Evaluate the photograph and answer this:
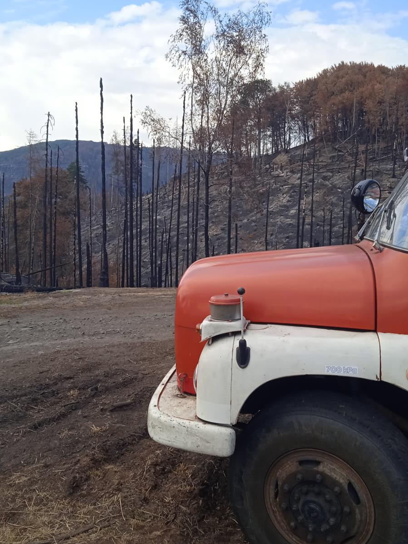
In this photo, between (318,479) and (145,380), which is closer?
(318,479)

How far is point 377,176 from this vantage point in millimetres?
47858

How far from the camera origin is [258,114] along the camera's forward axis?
42254mm

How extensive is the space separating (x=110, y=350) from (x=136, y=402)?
2.62 meters

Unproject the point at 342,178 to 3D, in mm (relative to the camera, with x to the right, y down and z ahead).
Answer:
(14289, -9656, 49782)

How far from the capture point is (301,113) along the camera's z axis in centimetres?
6504

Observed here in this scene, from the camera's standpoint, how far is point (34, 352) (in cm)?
837

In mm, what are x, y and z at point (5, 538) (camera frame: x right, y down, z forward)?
(-1275, 1715, 3273)

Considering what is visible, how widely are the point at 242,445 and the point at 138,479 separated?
4.69ft

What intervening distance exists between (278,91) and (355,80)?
10.7 m

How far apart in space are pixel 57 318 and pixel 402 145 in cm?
5258

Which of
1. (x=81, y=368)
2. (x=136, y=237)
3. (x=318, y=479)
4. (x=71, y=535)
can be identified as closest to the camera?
(x=318, y=479)

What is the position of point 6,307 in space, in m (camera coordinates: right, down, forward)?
(-5.71, 1.00, 14.43)

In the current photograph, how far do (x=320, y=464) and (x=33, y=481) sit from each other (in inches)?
98.8

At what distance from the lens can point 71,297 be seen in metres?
16.9

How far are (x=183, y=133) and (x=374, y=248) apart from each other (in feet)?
85.2

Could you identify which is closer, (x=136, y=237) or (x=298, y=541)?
(x=298, y=541)

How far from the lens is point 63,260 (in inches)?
1860

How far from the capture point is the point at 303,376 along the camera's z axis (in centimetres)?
282

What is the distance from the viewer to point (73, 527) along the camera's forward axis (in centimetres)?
335

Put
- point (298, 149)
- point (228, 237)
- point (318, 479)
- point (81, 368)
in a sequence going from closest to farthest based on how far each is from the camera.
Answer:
point (318, 479) → point (81, 368) → point (228, 237) → point (298, 149)

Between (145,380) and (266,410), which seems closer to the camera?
(266,410)

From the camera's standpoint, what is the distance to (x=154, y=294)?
18.1 meters
